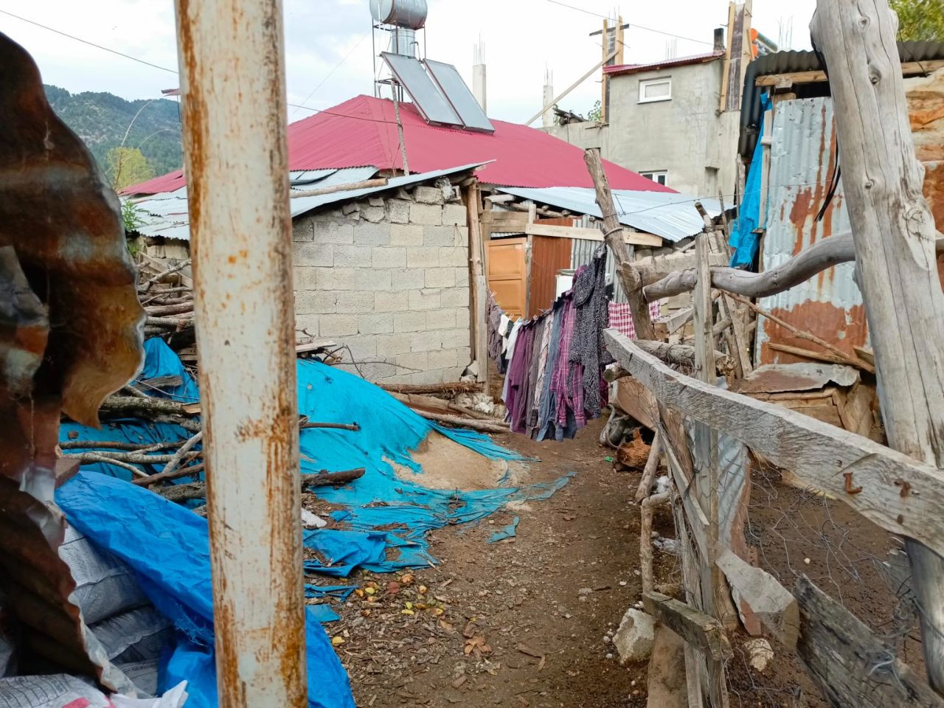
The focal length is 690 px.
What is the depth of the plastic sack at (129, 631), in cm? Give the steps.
Opposite edges: (102, 646), (168, 624)
Actual span ≈ 21.3 cm
Apparent span = sqrt((168 - 102)^2 + (646 - 624)^2) = 70 px
Depth = focal length * actual span / apparent span = 690 * 21.3 / 70 = 210.0 cm
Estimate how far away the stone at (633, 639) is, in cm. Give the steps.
Opposite edges: (632, 607), (632, 663)
Actual span ≈ 29.8 cm
Apparent span = 663 - 607 = 56 px
Depth = focal length * actual span / apparent span = 690 * 29.8 / 56 = 367.2 cm
